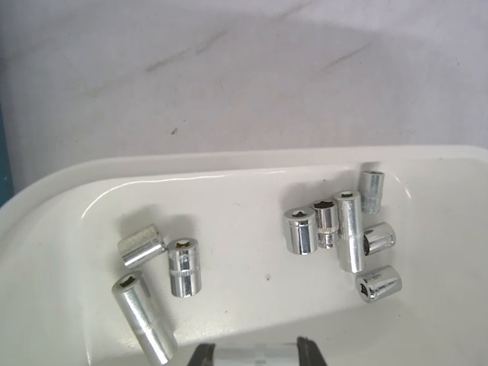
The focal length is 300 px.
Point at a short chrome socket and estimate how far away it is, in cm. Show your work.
Location: (182, 250)
Edges: (181, 239), (187, 296)
Size in pixels = √((187 - 181)² + (296 - 239)²) = 57 px
Physical size ≈ 2.9 cm
Distance from the camera = focal length · physical size / size in pixels = 300 · 2.9 / 57 = 15.3 cm
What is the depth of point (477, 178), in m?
0.15
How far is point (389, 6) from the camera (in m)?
0.18
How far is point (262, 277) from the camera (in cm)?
18.6
